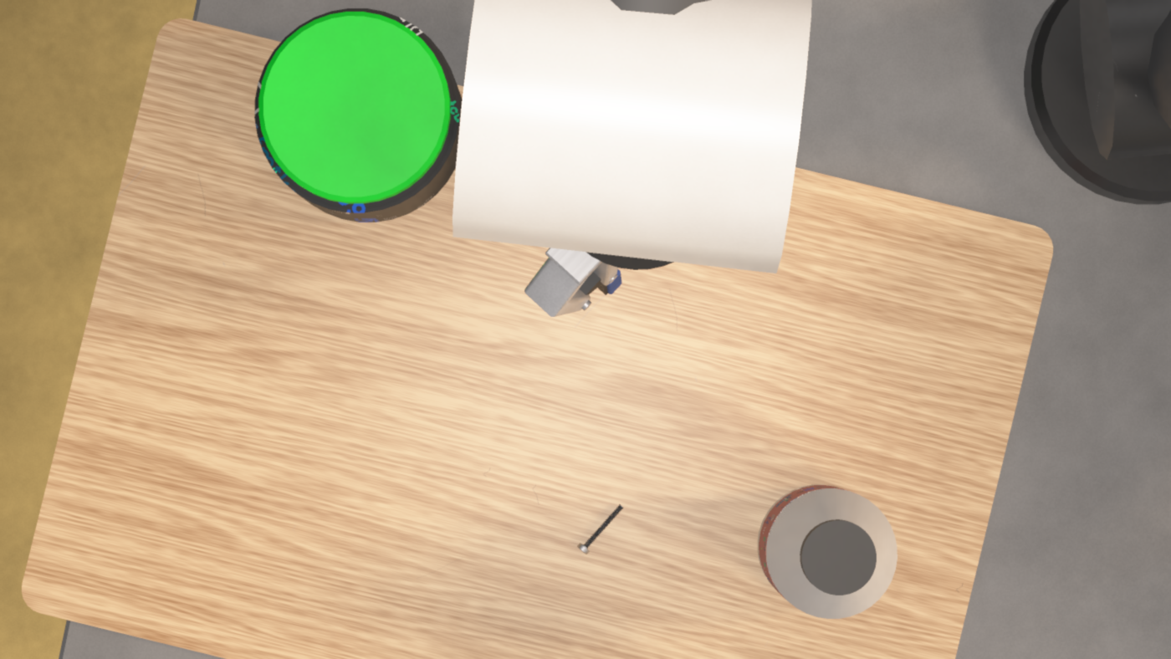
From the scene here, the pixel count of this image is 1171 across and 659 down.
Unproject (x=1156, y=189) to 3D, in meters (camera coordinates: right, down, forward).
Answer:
(0.244, -0.060, 1.577)

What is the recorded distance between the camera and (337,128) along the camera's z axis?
4.938 ft

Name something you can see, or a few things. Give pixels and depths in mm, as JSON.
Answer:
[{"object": "jar", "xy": [360, 114], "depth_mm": 1505}]

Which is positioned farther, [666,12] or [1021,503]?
[1021,503]

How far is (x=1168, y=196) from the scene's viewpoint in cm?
157.9

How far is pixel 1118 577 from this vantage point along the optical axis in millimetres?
1608

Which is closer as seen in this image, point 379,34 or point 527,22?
point 527,22

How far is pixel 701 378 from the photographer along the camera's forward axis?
5.275ft

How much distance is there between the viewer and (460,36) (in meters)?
1.613

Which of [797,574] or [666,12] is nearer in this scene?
[666,12]

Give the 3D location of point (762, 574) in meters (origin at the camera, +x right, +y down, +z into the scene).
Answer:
(0.077, 0.107, 1.606)

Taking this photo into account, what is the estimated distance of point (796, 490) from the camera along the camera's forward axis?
5.204 feet

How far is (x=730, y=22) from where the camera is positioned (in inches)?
47.45

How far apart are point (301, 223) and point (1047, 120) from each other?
326 millimetres

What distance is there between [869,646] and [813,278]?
162mm

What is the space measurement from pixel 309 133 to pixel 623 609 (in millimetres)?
260

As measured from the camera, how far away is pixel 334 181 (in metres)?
1.505

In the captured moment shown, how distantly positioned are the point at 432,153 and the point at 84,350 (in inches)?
8.01
